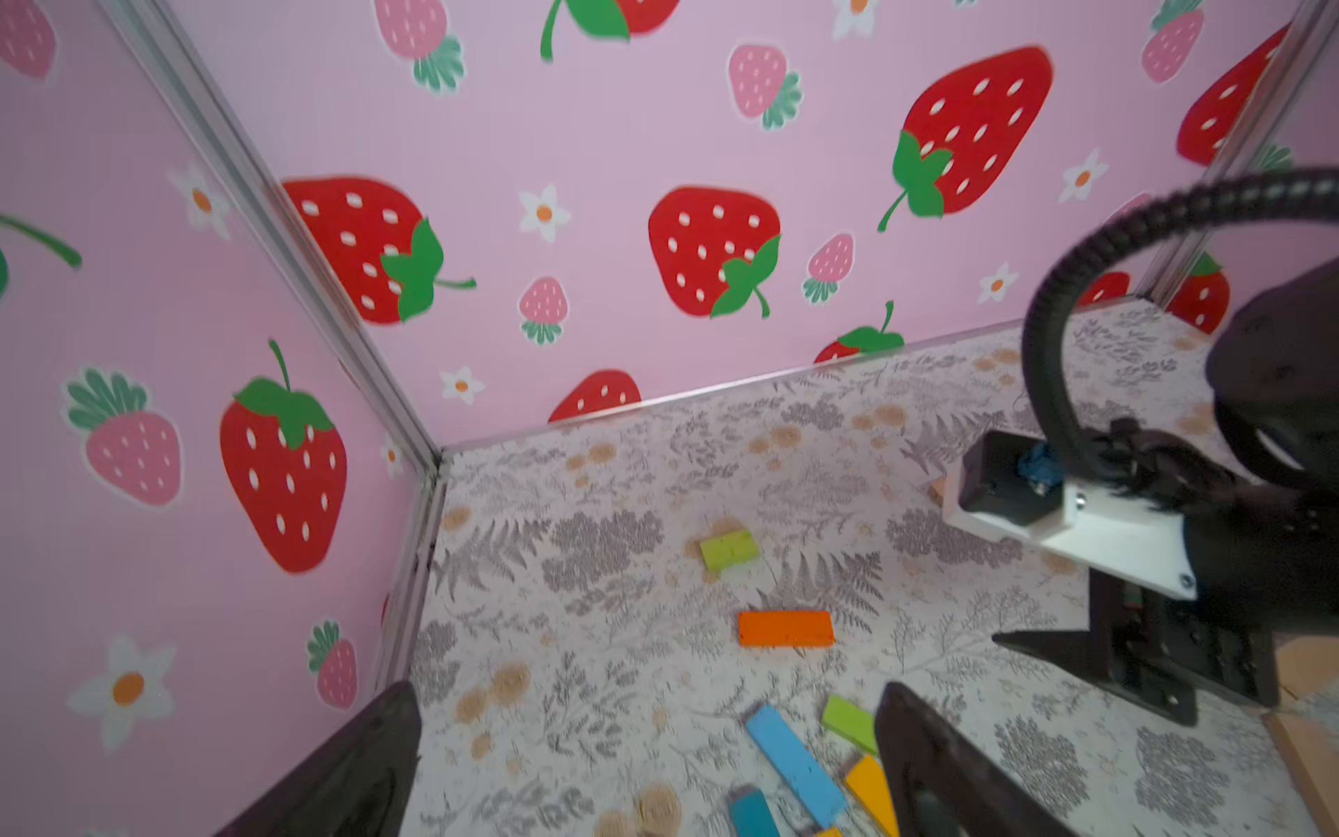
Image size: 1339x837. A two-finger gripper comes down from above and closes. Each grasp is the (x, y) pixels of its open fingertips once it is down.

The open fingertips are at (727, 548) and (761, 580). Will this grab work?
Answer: No

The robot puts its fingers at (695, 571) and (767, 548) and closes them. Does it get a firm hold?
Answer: Yes

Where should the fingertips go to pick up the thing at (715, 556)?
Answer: [[727, 529], [740, 577]]

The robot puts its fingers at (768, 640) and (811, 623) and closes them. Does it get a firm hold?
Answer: No

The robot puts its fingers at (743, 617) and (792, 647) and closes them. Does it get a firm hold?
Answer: No

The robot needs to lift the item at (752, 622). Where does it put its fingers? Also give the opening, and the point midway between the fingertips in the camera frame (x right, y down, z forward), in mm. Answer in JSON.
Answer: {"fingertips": [[782, 606], [789, 660]], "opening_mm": 50, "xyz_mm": [131, 182, 458]}

